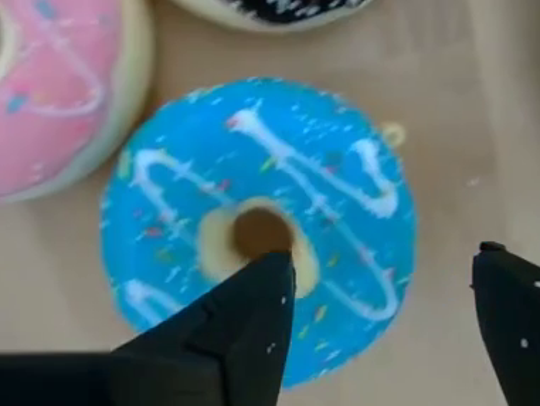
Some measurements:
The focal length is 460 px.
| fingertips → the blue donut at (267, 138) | 1.6 inches. |
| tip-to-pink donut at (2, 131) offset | 3.6 inches to the left, 1.1 inches up, 0.4 inches forward. |
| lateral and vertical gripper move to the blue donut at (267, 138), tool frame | 1.1 inches to the left, 1.0 inches up. |
